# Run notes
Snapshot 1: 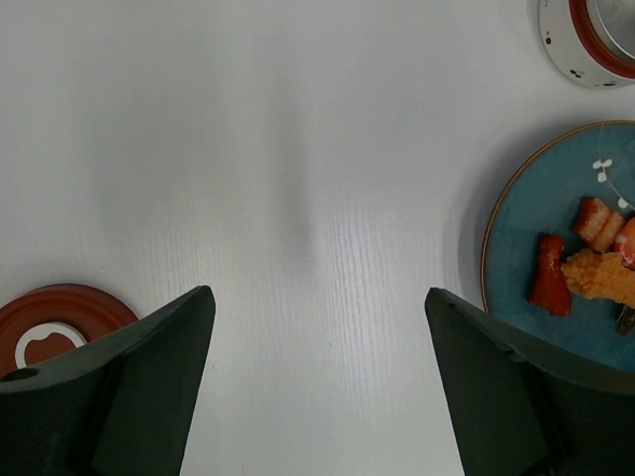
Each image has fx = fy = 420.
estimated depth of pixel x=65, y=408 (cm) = 7
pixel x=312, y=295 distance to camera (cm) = 32
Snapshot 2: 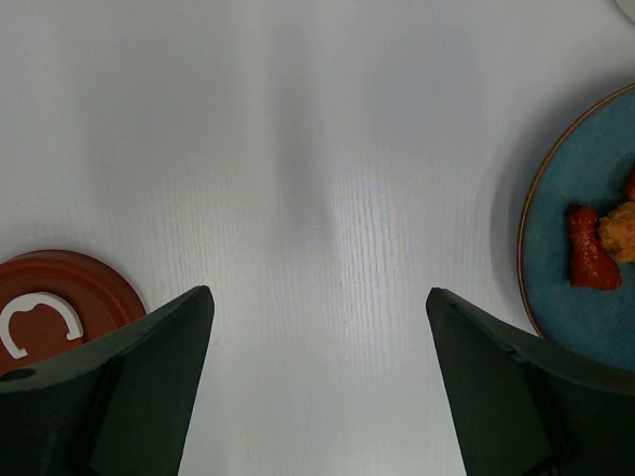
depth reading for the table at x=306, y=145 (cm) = 28
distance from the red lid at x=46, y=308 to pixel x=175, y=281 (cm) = 8
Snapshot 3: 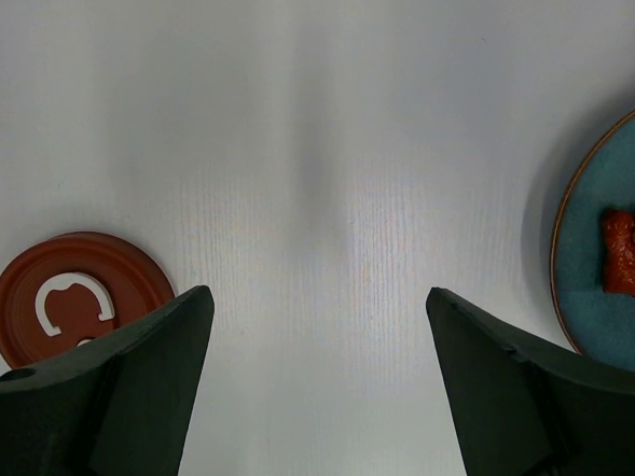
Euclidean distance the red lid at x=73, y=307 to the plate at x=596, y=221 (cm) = 35
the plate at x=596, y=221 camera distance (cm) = 28
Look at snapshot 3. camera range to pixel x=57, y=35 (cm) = 26
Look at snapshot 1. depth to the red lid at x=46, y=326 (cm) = 29
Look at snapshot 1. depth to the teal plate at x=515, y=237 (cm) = 32
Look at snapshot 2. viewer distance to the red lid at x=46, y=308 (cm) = 27
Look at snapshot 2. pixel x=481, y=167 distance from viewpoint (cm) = 29
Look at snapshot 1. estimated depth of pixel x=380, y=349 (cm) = 33
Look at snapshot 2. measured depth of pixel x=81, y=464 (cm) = 7
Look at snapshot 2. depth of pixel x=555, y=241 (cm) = 28
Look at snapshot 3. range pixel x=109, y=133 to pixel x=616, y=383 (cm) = 29
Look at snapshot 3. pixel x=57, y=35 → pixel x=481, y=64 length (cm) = 27
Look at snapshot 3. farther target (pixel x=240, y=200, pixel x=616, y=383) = pixel x=240, y=200
